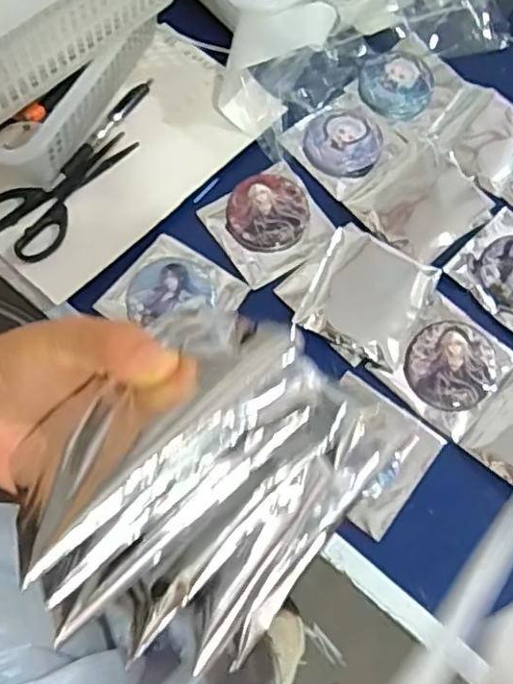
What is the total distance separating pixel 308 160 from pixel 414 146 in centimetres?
9.8

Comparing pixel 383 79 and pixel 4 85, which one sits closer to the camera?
pixel 4 85

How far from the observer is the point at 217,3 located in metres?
0.564

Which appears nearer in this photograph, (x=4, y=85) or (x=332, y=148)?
(x=4, y=85)

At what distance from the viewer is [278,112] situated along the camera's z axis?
0.612 meters

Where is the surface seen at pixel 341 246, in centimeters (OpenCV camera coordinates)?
(7.4, -8.2, 55.1)

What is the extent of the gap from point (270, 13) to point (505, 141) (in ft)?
0.826

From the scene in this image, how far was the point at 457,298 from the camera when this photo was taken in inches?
21.25

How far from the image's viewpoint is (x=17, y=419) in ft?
0.810

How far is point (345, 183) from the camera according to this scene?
594 mm

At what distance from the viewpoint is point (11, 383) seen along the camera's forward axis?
0.780ft

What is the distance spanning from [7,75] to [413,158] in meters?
0.336

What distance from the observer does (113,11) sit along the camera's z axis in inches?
20.26

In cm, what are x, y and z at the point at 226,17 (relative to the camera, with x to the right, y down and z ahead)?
(-2.7, -29.3, 57.8)

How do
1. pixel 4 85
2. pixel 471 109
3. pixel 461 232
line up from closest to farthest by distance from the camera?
pixel 4 85 → pixel 461 232 → pixel 471 109

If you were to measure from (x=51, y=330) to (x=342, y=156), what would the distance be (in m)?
0.433

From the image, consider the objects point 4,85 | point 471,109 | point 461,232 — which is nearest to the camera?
point 4,85

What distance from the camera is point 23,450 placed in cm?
25.3

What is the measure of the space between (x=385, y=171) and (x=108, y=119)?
266 mm

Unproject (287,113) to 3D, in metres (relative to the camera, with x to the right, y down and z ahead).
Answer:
(0.031, -0.221, 0.618)

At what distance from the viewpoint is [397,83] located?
24.88 inches

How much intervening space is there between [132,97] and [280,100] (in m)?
0.144

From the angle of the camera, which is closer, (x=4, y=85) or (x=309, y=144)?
(x=4, y=85)
